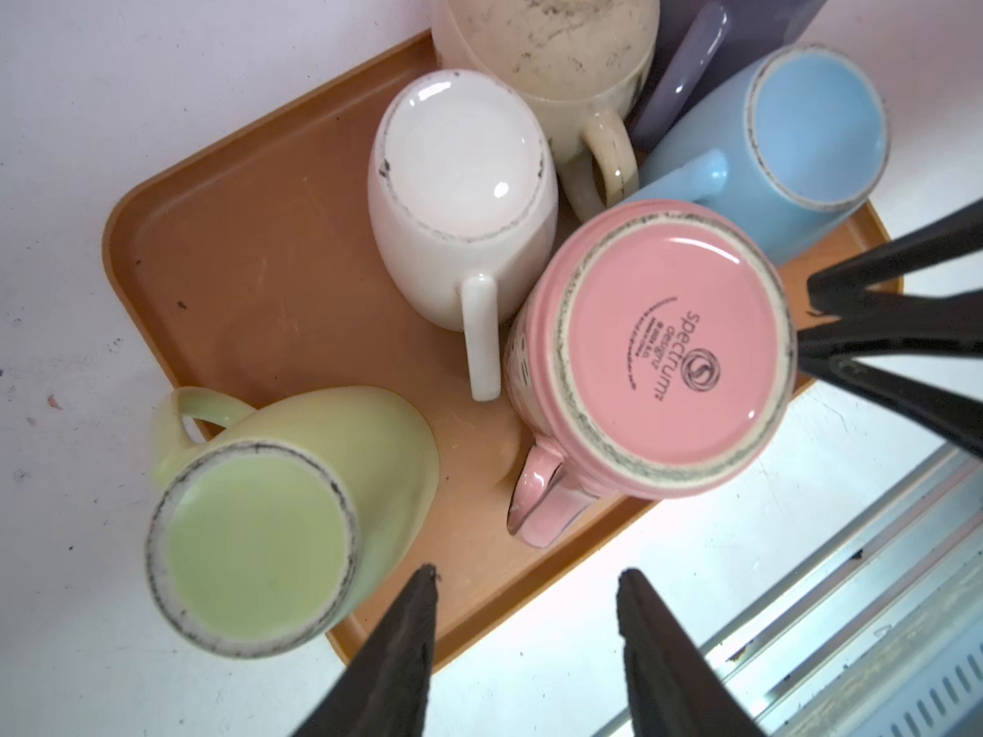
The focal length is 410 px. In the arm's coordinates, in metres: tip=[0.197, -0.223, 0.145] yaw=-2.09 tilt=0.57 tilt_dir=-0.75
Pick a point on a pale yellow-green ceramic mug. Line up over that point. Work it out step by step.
Pale yellow-green ceramic mug: pixel (287, 518)
Where the gripper would land: (490, 483)
Offset right in the picture: about -0.064 m
Offset up in the picture: about 0.012 m (as if seen from straight overhead; perspective puts the point's pixel below the landing spot)
Picture right, in the arm's axes = (cos(yaw), sin(yaw)) = (cos(-2.09), sin(-2.09)) = (-0.496, -0.868)
Picture up, in the arm's axes = (-sin(yaw), cos(yaw)) = (0.868, -0.496)
Move = offset right * picture right + offset up * picture up = -0.064 * (-0.496, -0.868) + 0.012 * (0.868, -0.496) = (0.042, 0.050) m
Target = tip + move = (0.197, -0.223) + (0.042, 0.050) = (0.239, -0.173) m
Distance to move = sqrt(0.042^2 + 0.050^2) = 0.065 m
Lined up before moving (within 0.02 m)? 0.065 >= 0.02, so no
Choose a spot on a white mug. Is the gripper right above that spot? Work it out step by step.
White mug: pixel (459, 167)
Where the gripper would land: (490, 483)
Offset right in the picture: about -0.017 m
Offset up in the picture: about 0.112 m
Picture right, in the arm's axes = (cos(yaw), sin(yaw)) = (cos(-2.09), sin(-2.09)) = (-0.496, -0.868)
Picture up, in the arm's axes = (-sin(yaw), cos(yaw)) = (0.868, -0.496)
Move = offset right * picture right + offset up * picture up = -0.017 * (-0.496, -0.868) + 0.112 * (0.868, -0.496) = (0.106, -0.041) m
Target = tip + move = (0.197, -0.223) + (0.106, -0.041) = (0.303, -0.264) m
Distance to move = sqrt(0.106^2 + (-0.041)^2) = 0.114 m
Lined up (within 0.02 m)? 0.114 >= 0.02, so no
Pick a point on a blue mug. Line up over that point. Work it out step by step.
Blue mug: pixel (775, 152)
Where the gripper would land: (490, 483)
Offset right in the picture: about 0.096 m
Offset up in the picture: about 0.125 m
Picture right, in the arm's axes = (cos(yaw), sin(yaw)) = (cos(-2.09), sin(-2.09)) = (-0.496, -0.868)
Picture up, in the arm's axes = (-sin(yaw), cos(yaw)) = (0.868, -0.496)
Move = offset right * picture right + offset up * picture up = 0.096 * (-0.496, -0.868) + 0.125 * (0.868, -0.496) = (0.061, -0.145) m
Target = tip + move = (0.197, -0.223) + (0.061, -0.145) = (0.258, -0.368) m
Distance to move = sqrt(0.061^2 + (-0.145)^2) = 0.157 m
Lined up before moving (within 0.02 m)? 0.157 >= 0.02, so no
